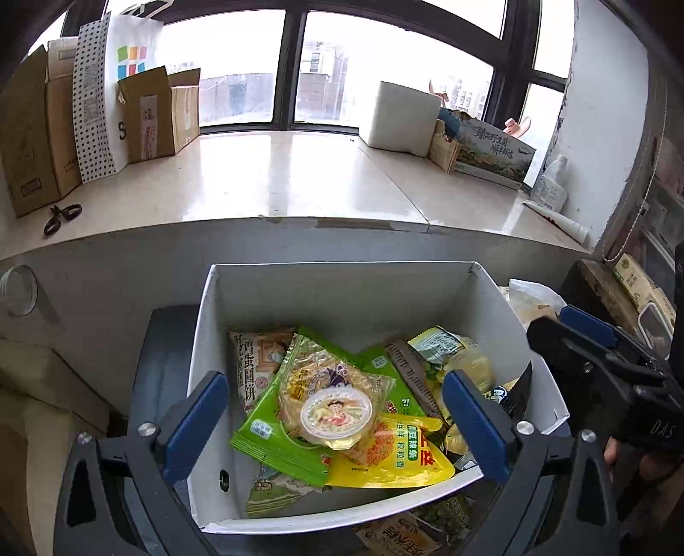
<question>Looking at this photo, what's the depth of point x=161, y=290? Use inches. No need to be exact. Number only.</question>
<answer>12</answer>
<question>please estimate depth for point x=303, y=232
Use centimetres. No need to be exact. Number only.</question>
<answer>28</answer>
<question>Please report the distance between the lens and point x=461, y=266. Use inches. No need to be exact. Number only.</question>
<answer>11</answer>
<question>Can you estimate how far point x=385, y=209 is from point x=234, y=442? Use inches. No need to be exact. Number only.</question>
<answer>12</answer>
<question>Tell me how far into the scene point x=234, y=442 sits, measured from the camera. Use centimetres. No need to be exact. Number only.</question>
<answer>16</answer>
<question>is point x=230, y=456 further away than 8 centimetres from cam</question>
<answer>yep</answer>
